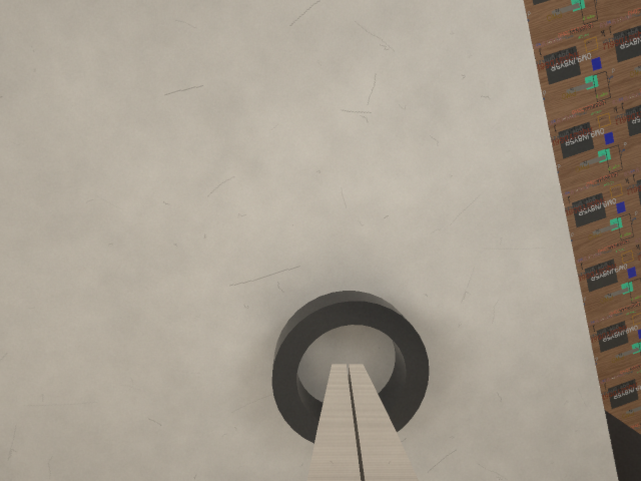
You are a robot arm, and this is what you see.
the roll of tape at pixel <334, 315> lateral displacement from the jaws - 0.1 inches to the left.
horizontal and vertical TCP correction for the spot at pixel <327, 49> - 0.3 inches to the left, 6.1 inches up.
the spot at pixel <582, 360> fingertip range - 9.5 inches.
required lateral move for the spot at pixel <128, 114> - Left.
